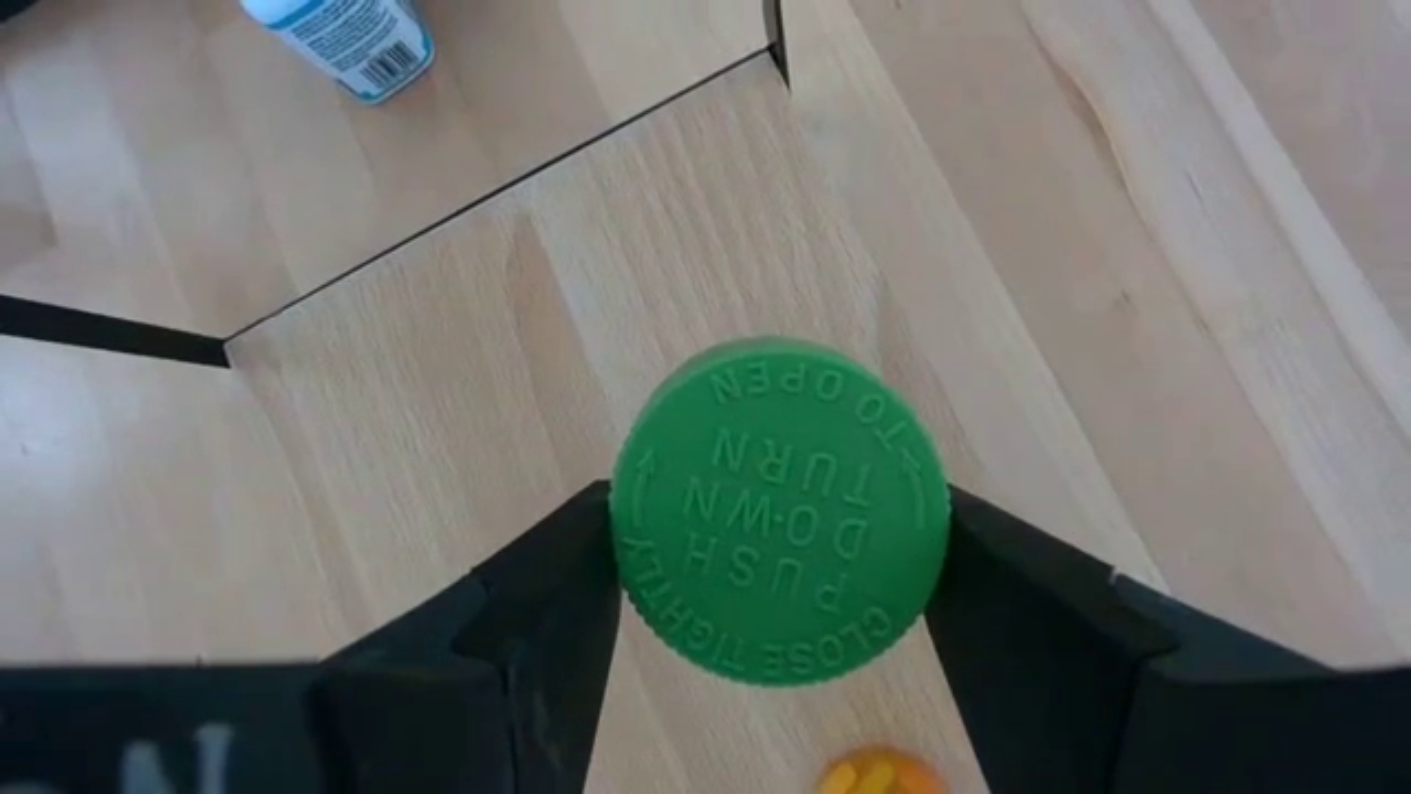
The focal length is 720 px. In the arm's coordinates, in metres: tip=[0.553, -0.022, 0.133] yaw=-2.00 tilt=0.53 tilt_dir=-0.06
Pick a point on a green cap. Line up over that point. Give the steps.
Green cap: pixel (781, 497)
Spot straight below the gripper: (776, 517)
Error right in the picture ≈ 0.003 m
Error up in the picture ≈ 0.003 m
Picture right, in the arm's axes = (cos(yaw), sin(yaw)) = (cos(-2.00), sin(-2.00)) = (-0.416, -0.909)
Picture up, in the arm's axes = (-sin(yaw), cos(yaw)) = (0.909, -0.416)
Move = error right × picture right + error up × picture up = 0.003 × (-0.416, -0.909) + 0.003 × (0.909, -0.416) = (0.001, -0.004) m
New position = tip + move = (0.553, -0.022) + (0.001, -0.004) = (0.554, -0.026) m
Length of the move = √(0.001² + (-0.004)²) = 0.004 m
Lined up to begin with (within 0.02 m)? 0.004 < 0.02, so yes
